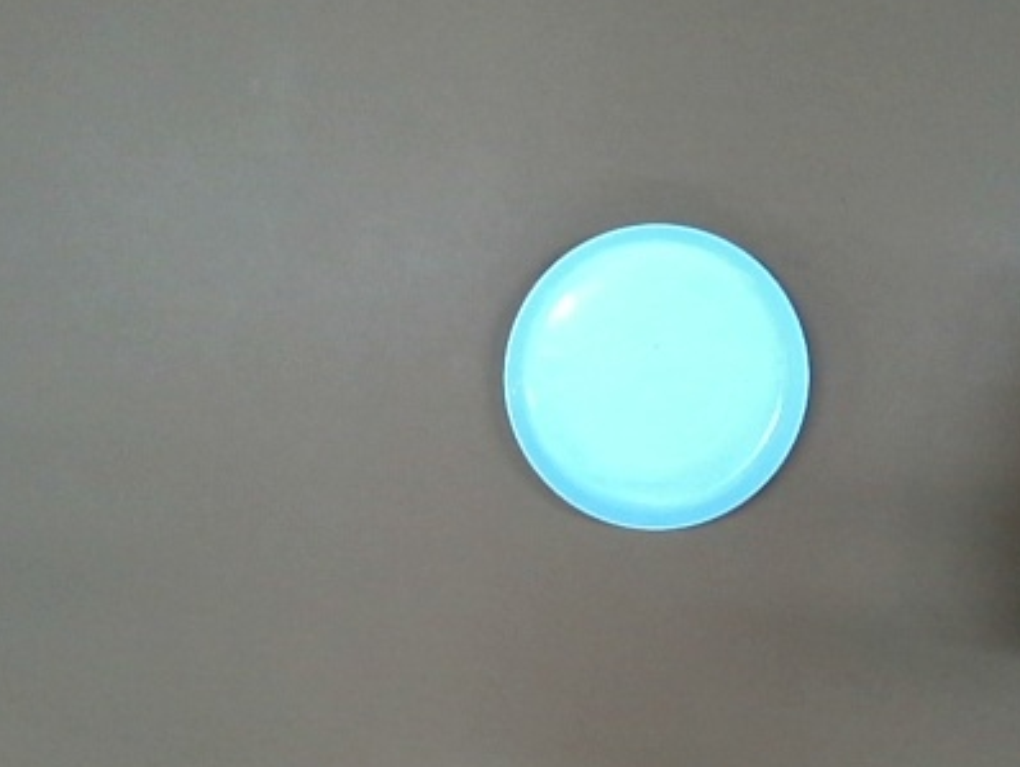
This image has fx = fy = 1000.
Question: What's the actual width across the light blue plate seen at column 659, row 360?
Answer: around 7.3 in

